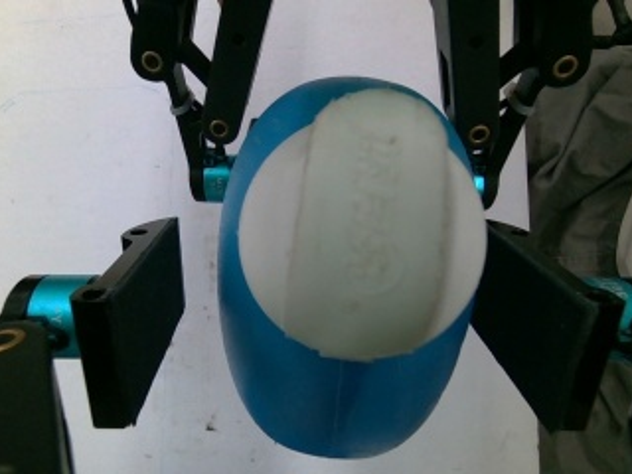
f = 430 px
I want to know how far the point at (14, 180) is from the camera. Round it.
Its depth is about 37 centimeters.
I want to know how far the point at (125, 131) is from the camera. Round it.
Its depth is about 38 centimeters.
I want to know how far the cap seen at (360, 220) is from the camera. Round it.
Its depth is about 6 centimeters.
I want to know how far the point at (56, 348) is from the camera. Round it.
Its depth is about 7 centimeters.
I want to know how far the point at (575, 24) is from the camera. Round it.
Its depth is about 11 centimeters.
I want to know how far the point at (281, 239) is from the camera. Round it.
Its depth is about 6 centimeters.
